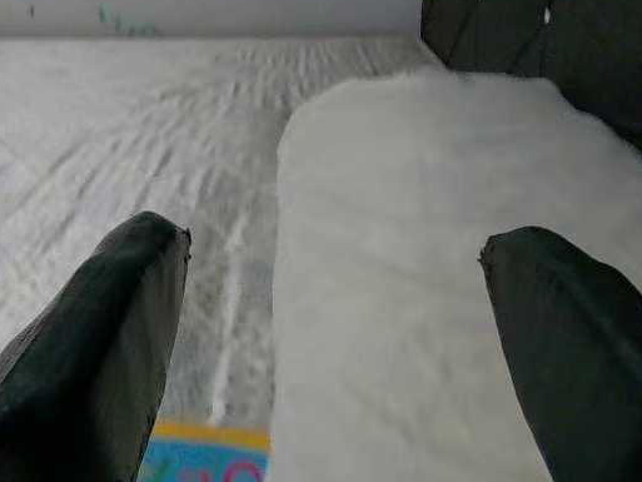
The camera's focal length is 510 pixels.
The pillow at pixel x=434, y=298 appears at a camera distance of 25.2 centimeters.
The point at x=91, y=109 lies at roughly 85.8 centimeters from the camera.
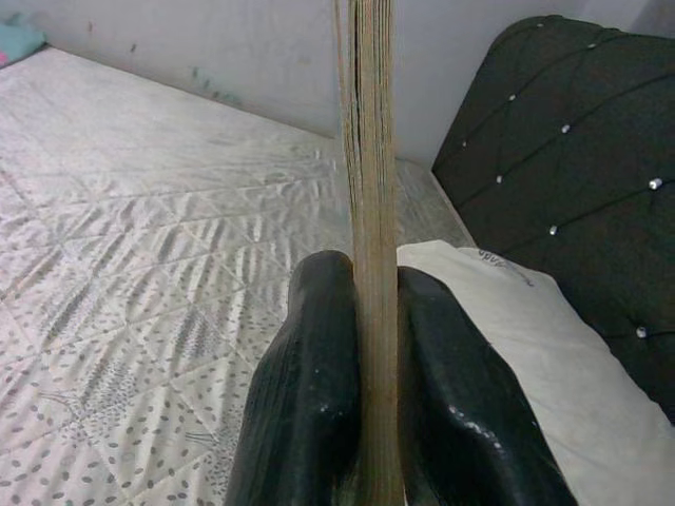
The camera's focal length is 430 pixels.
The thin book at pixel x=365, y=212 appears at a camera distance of 8.2 centimeters.
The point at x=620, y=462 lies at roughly 44.0 centimeters from the camera.
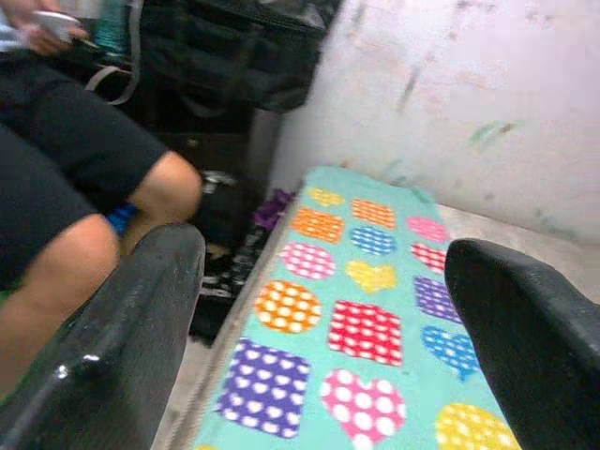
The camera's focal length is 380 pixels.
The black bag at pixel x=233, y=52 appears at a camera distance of 91.3 centimeters.
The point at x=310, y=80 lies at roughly 101.5 centimeters from the camera.
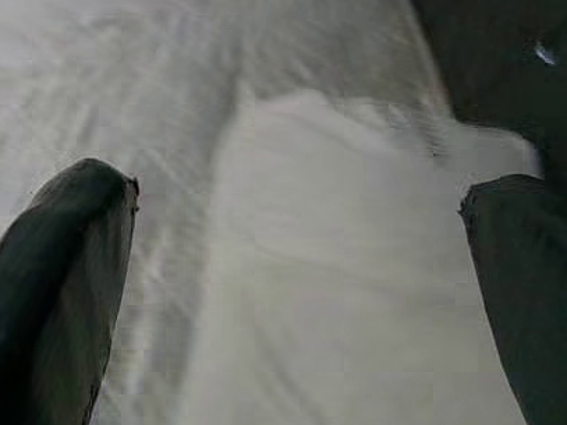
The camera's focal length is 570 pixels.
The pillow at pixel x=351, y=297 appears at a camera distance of 36.4 centimeters.
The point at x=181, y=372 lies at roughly 48.5 centimeters from the camera.
